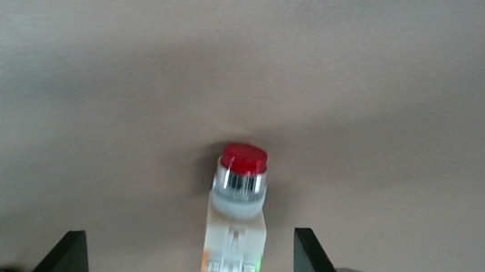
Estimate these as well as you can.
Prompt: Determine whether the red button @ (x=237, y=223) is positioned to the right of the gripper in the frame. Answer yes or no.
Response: Yes

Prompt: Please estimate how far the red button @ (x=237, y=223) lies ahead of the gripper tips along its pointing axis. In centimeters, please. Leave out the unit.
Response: 1.6

